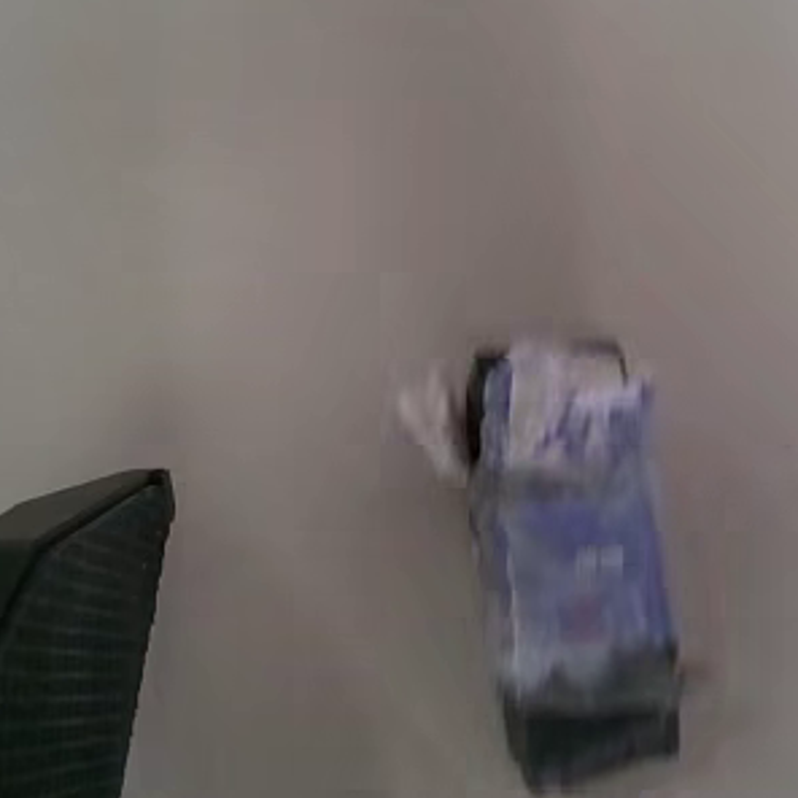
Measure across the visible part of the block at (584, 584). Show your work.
Actual span ≈ 4.5 cm
Edges: (507, 346), (642, 761)
Span in the image = √((642 − 507)² + (761 − 346)²) = 436 px
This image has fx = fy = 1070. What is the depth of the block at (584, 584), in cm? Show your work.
Depth = focal length × actual span / span in the image = 1070 × 4.5 / 436 = 11.0 cm
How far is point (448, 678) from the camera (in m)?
0.11
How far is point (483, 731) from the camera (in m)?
0.11
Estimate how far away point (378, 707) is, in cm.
11.0
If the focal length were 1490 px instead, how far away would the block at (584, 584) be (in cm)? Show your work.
Depth = focal length × actual span / span in the image = 1490 × 4.5 / 436 = 15.4 cm
